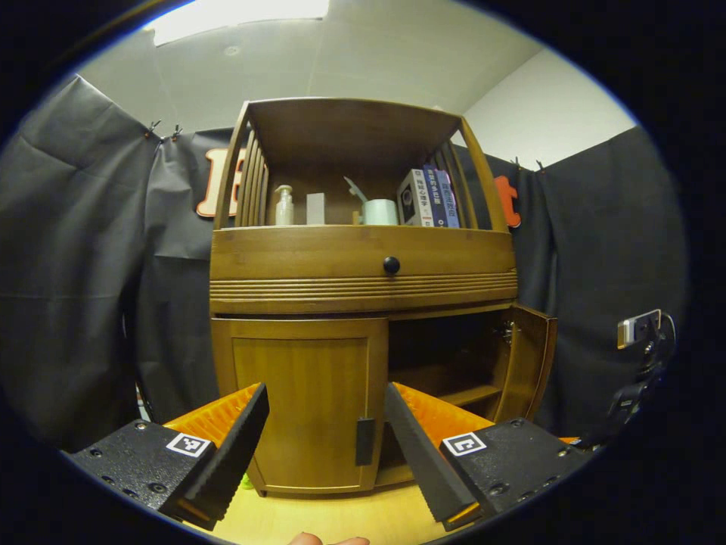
[request] Please determine how far apart the surface at 406,366 and the shelf @ 461,396 are. In cm, please. Reply in plain English.
[reply] Straight line: 24.3 cm.
[request] How far off is the pump bottle @ 283,206 from the surface at 189,119, in cm? Reply in plain English.
[reply] About 107.8 cm, straight-line.
[request] which is deeper the shelf @ 461,396 or the pump bottle @ 283,206
Reply in plain English.
[reply] The pump bottle is deeper.
[request] Find the distance between the surface at 488,201 and the surface at 473,260. In cm, please. Reply in plain English.
[reply] roughly 17.7 cm
[request] Depth to the surface at 406,366, please. In cm, please. Reply in plain English.
[reply] Roughly 62.8 cm from the viewpoint.
[request] How far does the camera sit from the surface at 280,397, in cm? Reply in plain English.
[reply] Close to 31.2 cm.
